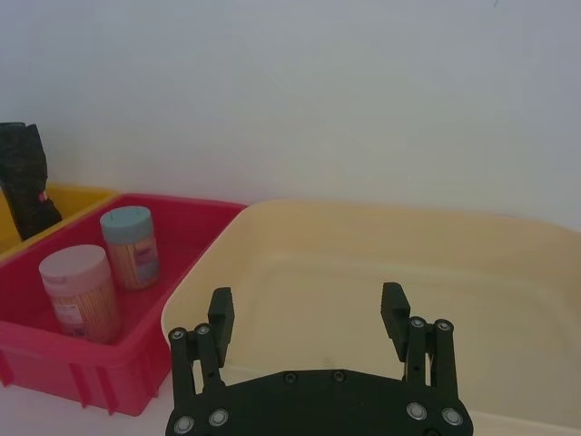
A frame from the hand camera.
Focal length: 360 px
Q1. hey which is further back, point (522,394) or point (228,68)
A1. Looks like point (228,68).

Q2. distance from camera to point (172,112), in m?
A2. Estimated at 0.425 m.

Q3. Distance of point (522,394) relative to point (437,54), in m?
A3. It's about 0.295 m.

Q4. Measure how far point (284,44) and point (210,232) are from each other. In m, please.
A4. That's roughly 0.231 m.

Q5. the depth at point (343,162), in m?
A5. That's 0.395 m.

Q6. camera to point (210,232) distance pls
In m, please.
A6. Its depth is about 0.445 m.

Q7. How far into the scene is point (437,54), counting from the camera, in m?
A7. About 0.321 m from the camera.

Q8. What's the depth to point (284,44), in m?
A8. It's about 0.355 m away.

